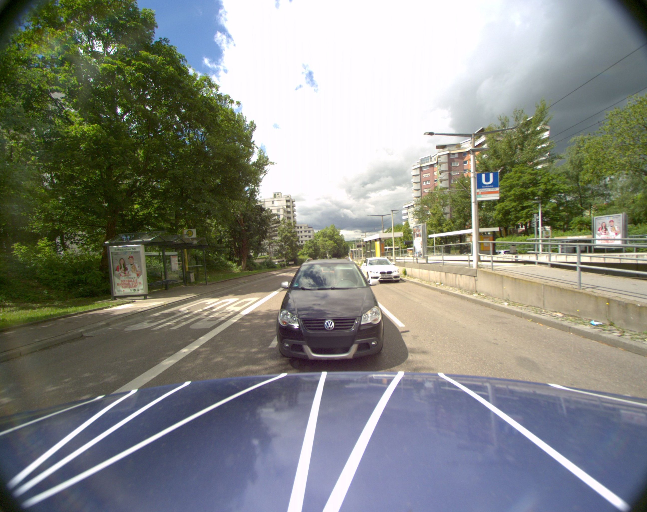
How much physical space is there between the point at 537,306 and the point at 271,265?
36.6 meters

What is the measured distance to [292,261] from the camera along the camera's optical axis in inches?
1890

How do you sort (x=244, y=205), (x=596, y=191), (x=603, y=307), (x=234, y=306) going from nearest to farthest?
1. (x=603, y=307)
2. (x=234, y=306)
3. (x=244, y=205)
4. (x=596, y=191)

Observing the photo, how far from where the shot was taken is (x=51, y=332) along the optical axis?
5.53 meters

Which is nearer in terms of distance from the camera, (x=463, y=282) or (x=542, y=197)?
(x=463, y=282)

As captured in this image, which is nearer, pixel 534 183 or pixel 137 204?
pixel 137 204

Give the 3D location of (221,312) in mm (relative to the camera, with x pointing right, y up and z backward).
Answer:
(-3394, -1761, -7488)

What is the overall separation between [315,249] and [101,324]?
64.5 metres

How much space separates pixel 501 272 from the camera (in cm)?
736

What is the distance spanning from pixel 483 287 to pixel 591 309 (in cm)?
299

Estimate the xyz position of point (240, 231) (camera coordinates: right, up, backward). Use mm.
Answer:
(-9719, 3175, -26303)

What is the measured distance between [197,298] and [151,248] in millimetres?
3522

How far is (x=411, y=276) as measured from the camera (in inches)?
544

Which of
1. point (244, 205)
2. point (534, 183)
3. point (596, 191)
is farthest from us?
point (596, 191)

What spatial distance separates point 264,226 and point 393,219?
17.3 m

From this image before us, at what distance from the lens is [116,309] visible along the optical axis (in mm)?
7930

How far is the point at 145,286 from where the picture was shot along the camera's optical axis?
919 centimetres

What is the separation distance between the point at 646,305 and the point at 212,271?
26.3 metres

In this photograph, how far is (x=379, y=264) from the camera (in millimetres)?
14963

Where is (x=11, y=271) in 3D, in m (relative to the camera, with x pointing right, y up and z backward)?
(-14.62, -0.58, -10.59)

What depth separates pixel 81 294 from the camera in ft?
34.7

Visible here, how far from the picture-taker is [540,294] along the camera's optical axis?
5206mm

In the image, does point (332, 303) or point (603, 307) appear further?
point (603, 307)
